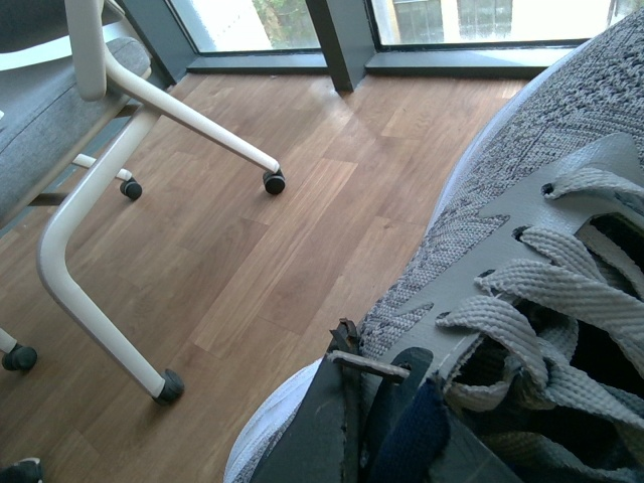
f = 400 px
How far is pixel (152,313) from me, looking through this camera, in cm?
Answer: roughly 87.9 centimetres
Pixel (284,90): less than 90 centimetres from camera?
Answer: no
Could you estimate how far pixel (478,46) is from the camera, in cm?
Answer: roughly 106.3 centimetres
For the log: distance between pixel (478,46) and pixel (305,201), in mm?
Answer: roughly 640 millimetres
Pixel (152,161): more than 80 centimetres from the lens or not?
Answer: yes
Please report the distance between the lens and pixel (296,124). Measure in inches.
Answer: roughly 46.7 inches
